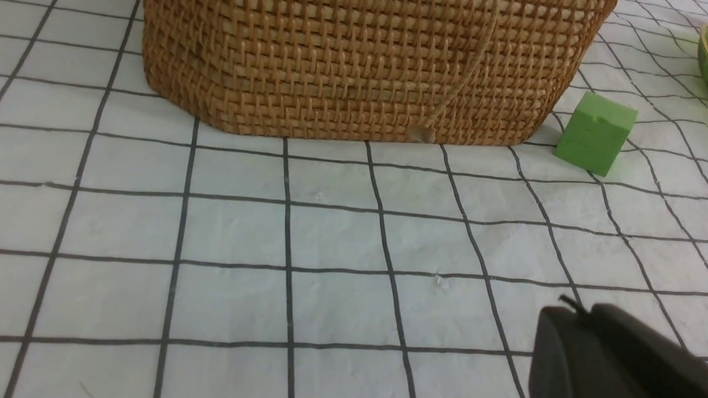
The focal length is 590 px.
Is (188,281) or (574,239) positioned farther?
(574,239)

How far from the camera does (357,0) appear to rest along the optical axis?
11.31 inches

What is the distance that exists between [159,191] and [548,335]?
8.64 inches

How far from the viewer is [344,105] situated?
1.075 ft

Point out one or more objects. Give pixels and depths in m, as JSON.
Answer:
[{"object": "basket", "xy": [374, 49], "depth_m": 0.307}]

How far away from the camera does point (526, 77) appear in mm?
345

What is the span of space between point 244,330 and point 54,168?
12.5cm

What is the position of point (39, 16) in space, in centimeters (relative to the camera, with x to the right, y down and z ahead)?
(-19.4, -11.3, 36.6)

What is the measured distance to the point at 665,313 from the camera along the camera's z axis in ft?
1.00

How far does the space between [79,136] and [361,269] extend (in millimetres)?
157

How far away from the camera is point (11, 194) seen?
26.1 centimetres

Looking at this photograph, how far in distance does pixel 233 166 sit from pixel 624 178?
0.831ft

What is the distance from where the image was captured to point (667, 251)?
343 mm

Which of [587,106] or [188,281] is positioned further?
[587,106]

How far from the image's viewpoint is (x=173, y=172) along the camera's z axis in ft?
0.96

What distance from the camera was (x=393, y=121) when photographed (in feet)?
1.12

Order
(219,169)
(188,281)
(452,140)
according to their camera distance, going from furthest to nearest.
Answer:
(452,140)
(219,169)
(188,281)

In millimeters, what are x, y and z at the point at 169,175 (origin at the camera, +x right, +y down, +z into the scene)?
(-91, -12, 292)
